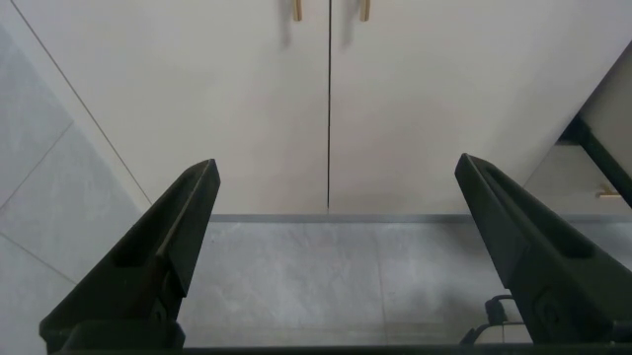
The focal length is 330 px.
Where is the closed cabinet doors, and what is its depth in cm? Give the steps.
Position in the image: (444, 99)
Opposite edges: (332, 106), (580, 106)
Size in the image = 580 − 332 = 248 px
Physical size ≈ 39.3 cm
Distance from the camera = focal length × physical size ÷ size in the image = 330 × 39.3 ÷ 248 = 52.3 cm
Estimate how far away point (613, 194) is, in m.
0.655
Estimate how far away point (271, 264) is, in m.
0.740
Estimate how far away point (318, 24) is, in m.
0.401
